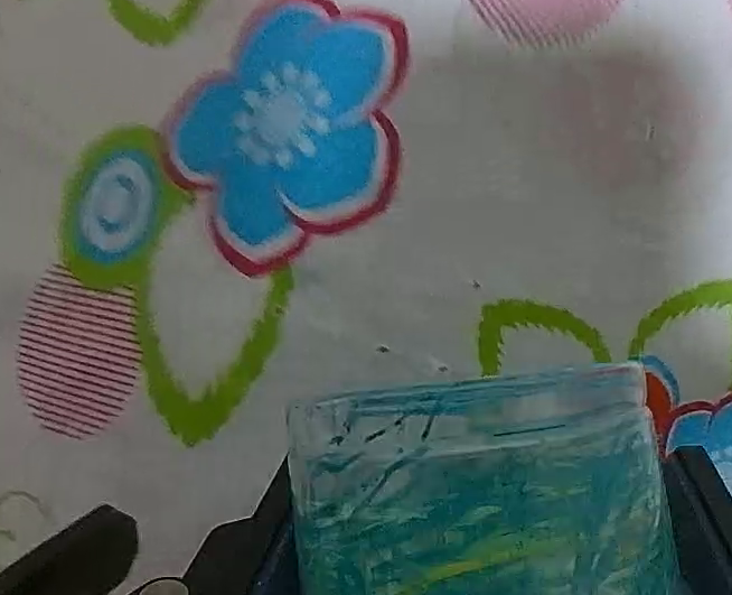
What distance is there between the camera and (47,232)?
0.778ft

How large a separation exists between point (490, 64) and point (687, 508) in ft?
0.487

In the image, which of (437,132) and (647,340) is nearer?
(647,340)

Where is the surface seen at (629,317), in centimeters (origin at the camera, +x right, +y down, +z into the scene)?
(6.9, 0.6, 17.3)

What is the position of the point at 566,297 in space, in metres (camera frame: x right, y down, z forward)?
(0.053, 0.000, 0.179)

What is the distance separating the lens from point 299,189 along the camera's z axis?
20.8 centimetres

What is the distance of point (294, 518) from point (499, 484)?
32 mm

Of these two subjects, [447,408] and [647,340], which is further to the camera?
[647,340]

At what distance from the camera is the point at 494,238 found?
0.188 metres

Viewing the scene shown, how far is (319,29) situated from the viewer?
21.7 cm

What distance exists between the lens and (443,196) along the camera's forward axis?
0.194 meters

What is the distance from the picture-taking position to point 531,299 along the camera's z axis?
7.16 inches

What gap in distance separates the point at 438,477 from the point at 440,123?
0.449 feet

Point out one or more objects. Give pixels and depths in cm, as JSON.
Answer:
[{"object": "flowered tablecloth", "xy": [525, 146], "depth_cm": 18.9}]

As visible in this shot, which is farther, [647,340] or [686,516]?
[647,340]

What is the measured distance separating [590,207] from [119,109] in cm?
16.9

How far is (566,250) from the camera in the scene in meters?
0.181

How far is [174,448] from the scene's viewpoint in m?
0.207
